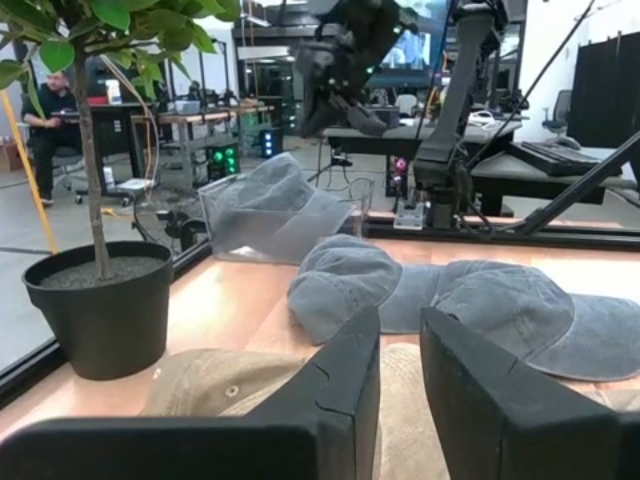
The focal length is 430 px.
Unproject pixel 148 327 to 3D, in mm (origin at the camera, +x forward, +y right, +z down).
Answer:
(400, -153, 79)

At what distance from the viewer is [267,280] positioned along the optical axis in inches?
23.38

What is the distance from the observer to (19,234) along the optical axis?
3.40m

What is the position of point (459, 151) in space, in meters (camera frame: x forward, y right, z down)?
(0.708, 0.234, -0.149)

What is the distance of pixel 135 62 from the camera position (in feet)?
1.29

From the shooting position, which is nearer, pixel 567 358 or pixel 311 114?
pixel 567 358

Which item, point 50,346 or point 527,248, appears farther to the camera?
point 527,248

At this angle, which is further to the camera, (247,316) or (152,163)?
(152,163)

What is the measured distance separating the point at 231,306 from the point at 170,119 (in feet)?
10.70

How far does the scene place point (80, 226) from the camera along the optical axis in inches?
135.91

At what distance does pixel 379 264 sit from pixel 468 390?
1.358 ft

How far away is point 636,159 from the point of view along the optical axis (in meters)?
0.72

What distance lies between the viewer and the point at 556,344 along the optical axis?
37.1 cm

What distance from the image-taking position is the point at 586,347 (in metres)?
0.37

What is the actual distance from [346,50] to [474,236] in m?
0.38

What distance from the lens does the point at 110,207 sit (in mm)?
3559

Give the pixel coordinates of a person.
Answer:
(51, 99)

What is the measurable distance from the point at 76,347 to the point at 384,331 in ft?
0.94
